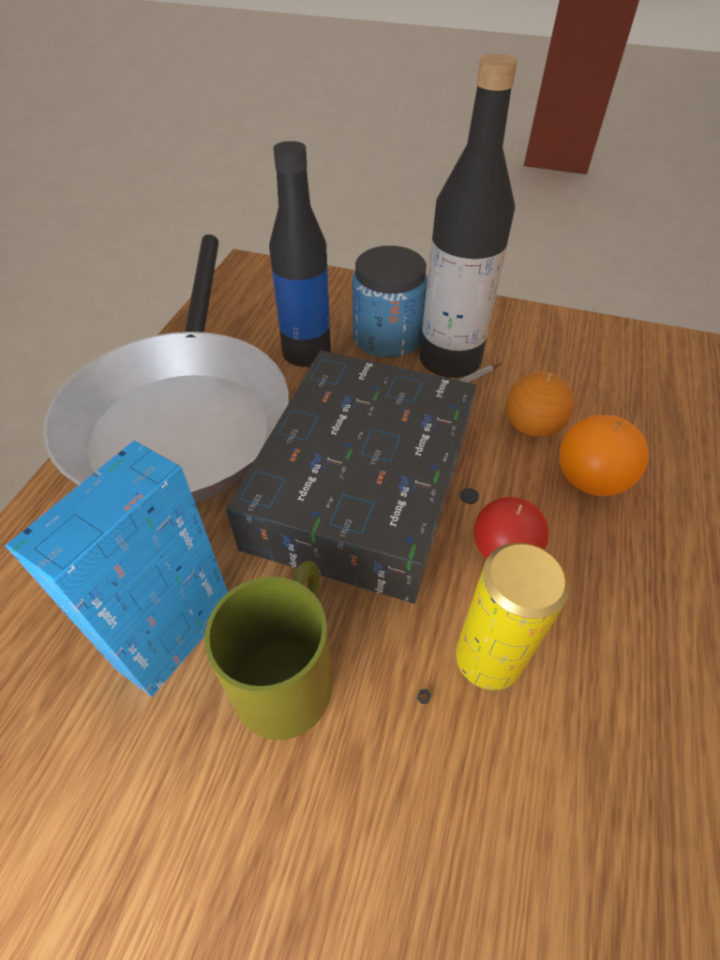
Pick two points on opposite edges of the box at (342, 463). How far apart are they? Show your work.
Actual size ≈ 16.8 cm
Endpoints: (266, 441), (447, 494)
Apparent size = √((447 - 266)² + (494 - 441)²) = 189 px
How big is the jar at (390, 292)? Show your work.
Actual size ≈ 12.5 cm
Endpoints: (390, 246), (390, 357)
Apparent size = 357 - 246 = 111 px
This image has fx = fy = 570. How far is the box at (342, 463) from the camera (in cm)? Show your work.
Depth = focal length × actual size / apparent size = 570 × 16.8 / 189 = 50.7 cm
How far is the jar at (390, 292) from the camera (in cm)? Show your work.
Depth = focal length × actual size / apparent size = 570 × 12.5 / 111 = 64.2 cm
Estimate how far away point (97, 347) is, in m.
1.679
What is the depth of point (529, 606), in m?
0.335
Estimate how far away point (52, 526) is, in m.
0.312
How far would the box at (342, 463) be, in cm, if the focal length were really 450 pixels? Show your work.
Depth = focal length × actual size / apparent size = 450 × 16.8 / 189 = 40.0 cm
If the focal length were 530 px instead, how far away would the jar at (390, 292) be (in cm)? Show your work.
Depth = focal length × actual size / apparent size = 530 × 12.5 / 111 = 59.7 cm
